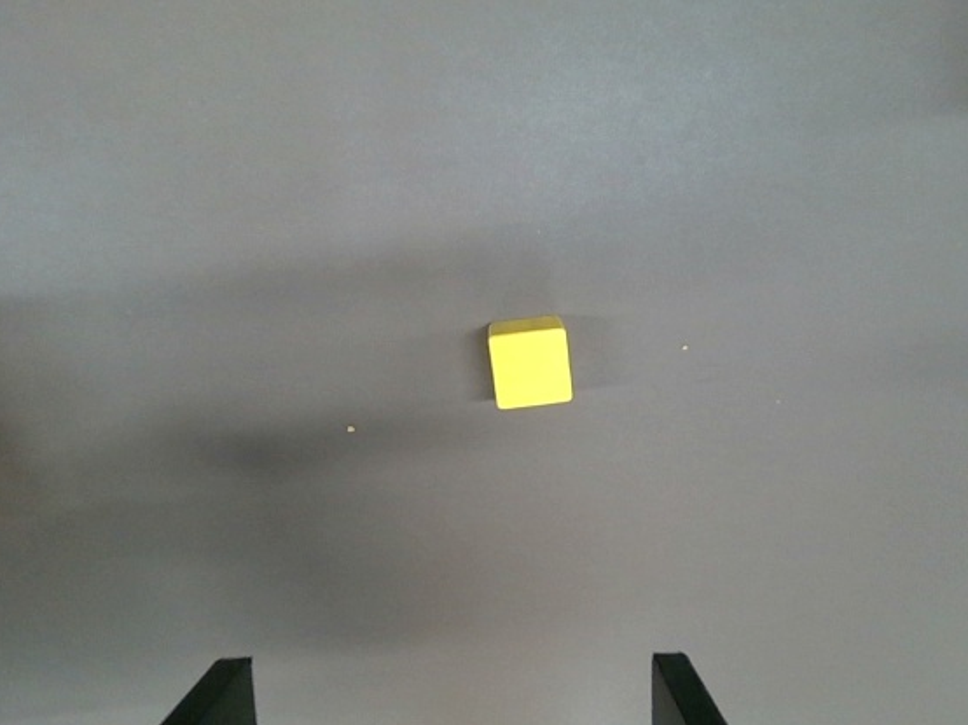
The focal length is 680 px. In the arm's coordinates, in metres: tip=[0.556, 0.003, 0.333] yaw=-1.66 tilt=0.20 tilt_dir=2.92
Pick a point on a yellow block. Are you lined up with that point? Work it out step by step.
Yellow block: pixel (532, 367)
Where the gripper would land: (489, 363)
Error right in the image ~ 0.027 m
Error up in the image ~ 0.007 m
Image right, in the arm's axes = (cos(yaw), sin(yaw)) = (cos(-1.66), sin(-1.66)) = (-0.089, -0.996)
Image up, in the arm's axes = (-sin(yaw), cos(yaw)) = (0.996, -0.089)
Move = error right * image right + error up * image up = 0.027 * (-0.089, -0.996) + 0.007 * (0.996, -0.089) = (0.005, -0.028) m
New position = tip + move = (0.556, 0.003) + (0.005, -0.028) = (0.561, -0.025) m
Distance to move = sqrt(0.005**2 + (-0.028)**2) = 0.028 m
Lined up (within 0.02 m)? 0.028 >= 0.02, so no
